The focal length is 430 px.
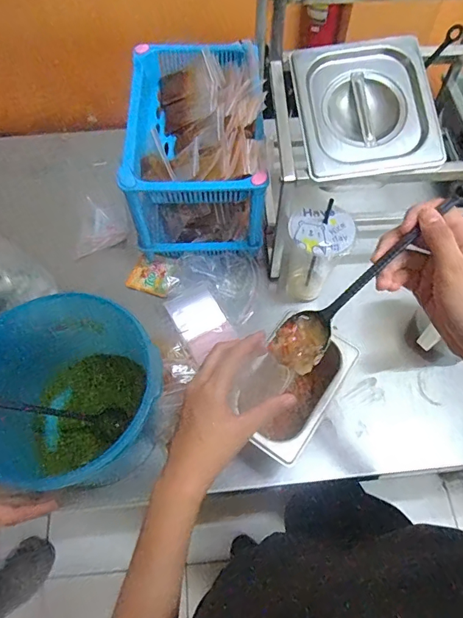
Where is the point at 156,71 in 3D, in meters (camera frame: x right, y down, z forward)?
(-0.118, -0.374, 0.681)

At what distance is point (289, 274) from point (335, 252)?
145mm

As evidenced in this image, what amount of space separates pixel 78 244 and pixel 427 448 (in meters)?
0.62

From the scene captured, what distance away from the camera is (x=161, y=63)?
26.74 inches

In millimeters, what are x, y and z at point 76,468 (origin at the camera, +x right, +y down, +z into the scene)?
(-189, 195, 527)

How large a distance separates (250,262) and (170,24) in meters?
1.50

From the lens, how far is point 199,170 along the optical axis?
589 mm

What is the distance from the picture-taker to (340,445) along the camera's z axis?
600 millimetres

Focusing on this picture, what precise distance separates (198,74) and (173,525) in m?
0.63

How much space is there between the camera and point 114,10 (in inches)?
68.00

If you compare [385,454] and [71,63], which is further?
[71,63]

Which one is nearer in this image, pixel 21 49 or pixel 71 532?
pixel 71 532

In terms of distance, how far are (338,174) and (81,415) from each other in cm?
44.4

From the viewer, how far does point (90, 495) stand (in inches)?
20.97

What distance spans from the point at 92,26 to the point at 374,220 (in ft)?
5.53

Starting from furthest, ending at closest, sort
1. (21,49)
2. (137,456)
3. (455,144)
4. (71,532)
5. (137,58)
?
(21,49) → (71,532) → (455,144) → (137,58) → (137,456)

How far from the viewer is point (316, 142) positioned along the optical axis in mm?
522

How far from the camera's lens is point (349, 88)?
54.5 cm

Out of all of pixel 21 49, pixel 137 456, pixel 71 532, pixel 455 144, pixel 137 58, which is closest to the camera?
pixel 137 456

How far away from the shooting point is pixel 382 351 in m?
0.72

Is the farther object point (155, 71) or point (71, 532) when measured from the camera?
point (71, 532)

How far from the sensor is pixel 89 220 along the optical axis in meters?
0.76

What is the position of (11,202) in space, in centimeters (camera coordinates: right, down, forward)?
(-38.6, -18.7, 75.8)
